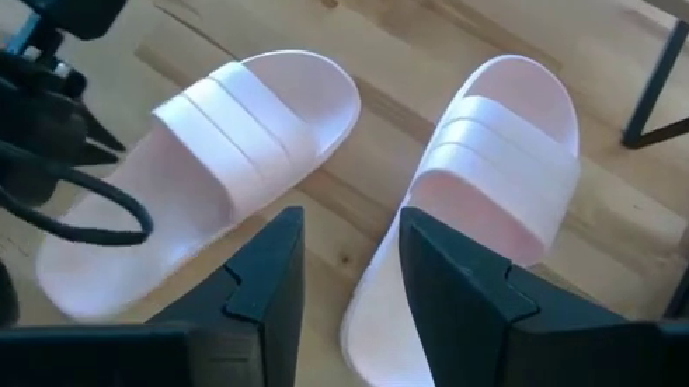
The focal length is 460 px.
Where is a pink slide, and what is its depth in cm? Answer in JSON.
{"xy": [257, 122], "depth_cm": 30.0}
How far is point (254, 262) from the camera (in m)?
0.07
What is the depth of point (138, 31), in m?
0.37
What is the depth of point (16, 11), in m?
0.38
